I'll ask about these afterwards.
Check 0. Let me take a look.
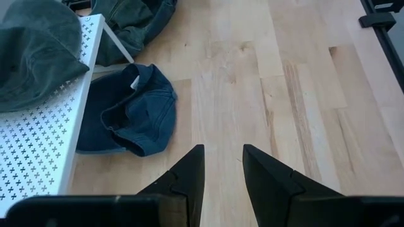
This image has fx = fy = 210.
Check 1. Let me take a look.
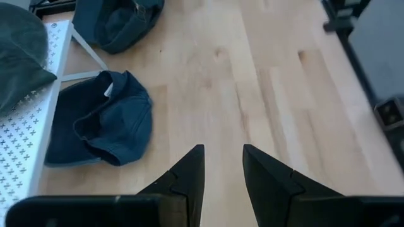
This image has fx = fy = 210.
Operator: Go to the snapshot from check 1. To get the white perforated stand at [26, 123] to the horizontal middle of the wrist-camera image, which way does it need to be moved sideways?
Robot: Right.
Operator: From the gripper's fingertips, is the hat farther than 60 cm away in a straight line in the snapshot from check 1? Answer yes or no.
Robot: No.
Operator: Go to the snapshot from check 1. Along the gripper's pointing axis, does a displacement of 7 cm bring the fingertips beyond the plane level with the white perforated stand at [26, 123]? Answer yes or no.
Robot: No.
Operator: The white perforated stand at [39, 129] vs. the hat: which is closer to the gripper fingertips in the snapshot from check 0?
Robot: The white perforated stand.
